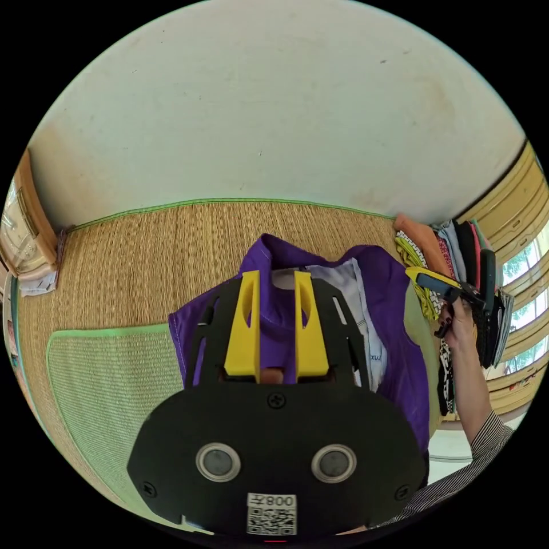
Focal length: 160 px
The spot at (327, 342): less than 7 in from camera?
Yes
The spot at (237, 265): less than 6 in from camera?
No
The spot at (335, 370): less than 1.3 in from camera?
No
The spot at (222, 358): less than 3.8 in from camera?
Yes
